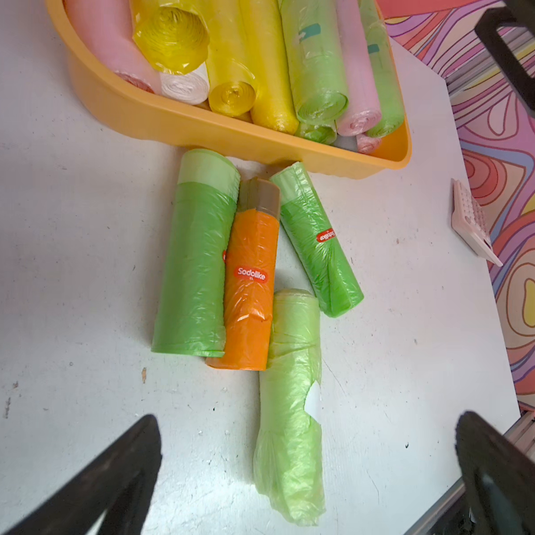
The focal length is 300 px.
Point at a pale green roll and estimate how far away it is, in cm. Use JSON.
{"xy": [290, 407], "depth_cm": 22.6}
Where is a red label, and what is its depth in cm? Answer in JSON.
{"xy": [329, 235], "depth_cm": 29.4}
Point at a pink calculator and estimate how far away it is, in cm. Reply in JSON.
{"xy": [472, 222], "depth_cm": 55.8}
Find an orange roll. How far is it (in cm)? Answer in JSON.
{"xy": [249, 277], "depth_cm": 23.2}
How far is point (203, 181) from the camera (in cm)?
22.9
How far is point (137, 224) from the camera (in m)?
0.23
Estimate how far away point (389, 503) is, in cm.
32.8
